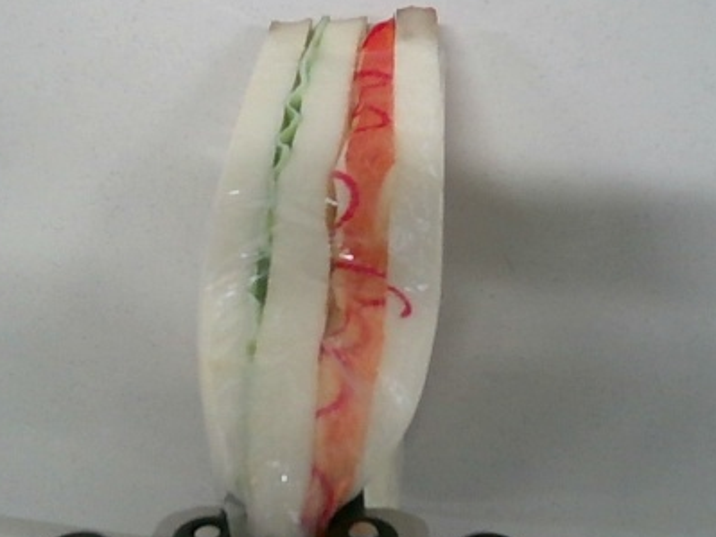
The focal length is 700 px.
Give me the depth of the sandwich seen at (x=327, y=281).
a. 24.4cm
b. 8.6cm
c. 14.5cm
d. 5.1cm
c
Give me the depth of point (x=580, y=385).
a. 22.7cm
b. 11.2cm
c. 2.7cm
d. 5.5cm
a
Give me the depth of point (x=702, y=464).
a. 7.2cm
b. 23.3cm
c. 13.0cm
b
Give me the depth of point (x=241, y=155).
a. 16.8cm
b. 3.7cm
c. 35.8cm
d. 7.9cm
a
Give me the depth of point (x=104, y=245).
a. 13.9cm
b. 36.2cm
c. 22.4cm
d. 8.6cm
c
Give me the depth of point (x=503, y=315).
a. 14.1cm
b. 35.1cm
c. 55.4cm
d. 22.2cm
d
